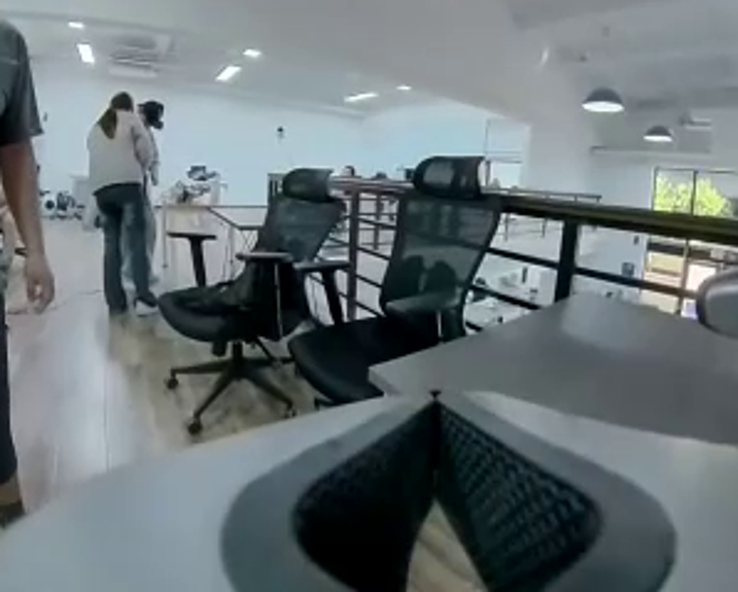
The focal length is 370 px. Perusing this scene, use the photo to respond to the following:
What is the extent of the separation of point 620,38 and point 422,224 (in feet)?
16.295

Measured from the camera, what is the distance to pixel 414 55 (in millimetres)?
3601

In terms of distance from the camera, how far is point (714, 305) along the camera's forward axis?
12.6 centimetres

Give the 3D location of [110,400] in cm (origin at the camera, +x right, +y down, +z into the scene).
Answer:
(-120.1, 52.4, 163.8)

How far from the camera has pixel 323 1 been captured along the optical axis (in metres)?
2.853

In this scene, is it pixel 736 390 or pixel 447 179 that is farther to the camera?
pixel 447 179

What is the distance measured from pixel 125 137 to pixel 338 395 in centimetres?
224.6

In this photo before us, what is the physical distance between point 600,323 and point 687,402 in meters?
0.359

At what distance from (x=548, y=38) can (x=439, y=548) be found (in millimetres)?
6000

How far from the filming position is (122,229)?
2441 millimetres

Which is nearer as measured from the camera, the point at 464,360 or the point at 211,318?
the point at 464,360

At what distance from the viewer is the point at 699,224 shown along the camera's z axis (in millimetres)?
786

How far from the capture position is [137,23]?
222.3cm

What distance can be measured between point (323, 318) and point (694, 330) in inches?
87.94

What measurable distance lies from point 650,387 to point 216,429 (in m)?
1.560

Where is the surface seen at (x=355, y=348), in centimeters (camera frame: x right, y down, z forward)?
(-5.0, 19.0, 138.9)

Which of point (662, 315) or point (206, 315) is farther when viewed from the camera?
point (206, 315)

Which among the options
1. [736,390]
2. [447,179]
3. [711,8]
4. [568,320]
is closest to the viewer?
[736,390]

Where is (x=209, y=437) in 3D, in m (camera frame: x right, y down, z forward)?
(-0.653, 0.590, 1.521)

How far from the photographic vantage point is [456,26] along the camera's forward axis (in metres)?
3.682

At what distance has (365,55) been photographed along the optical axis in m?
3.326

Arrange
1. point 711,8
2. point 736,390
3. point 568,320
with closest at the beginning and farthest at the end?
1. point 736,390
2. point 568,320
3. point 711,8

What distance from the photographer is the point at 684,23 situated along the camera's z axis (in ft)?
9.064
